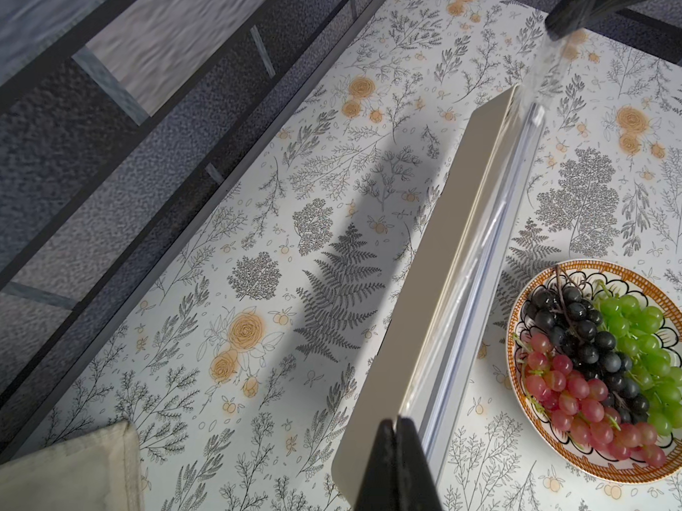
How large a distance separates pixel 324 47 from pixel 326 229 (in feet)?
1.024

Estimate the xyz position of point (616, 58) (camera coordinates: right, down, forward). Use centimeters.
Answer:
(43.7, -29.3, 46.4)

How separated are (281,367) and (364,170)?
10.06 inches

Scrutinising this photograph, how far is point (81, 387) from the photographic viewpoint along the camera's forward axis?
16.57 inches

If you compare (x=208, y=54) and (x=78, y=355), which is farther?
(x=78, y=355)

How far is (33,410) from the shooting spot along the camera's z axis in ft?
1.399

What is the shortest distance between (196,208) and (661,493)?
2.017ft

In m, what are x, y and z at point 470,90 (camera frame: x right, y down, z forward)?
(0.199, -0.235, 0.480)

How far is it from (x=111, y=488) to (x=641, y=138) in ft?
2.400

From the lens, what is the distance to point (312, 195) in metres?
0.460

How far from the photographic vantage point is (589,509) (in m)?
0.304

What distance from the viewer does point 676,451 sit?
0.910 ft

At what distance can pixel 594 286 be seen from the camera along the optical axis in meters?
0.349

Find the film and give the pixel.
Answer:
(537, 77)

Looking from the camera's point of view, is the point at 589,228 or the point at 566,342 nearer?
the point at 566,342

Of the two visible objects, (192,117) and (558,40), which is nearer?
(558,40)

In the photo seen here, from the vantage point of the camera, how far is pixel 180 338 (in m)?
0.424

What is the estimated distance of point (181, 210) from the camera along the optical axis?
47.6 centimetres
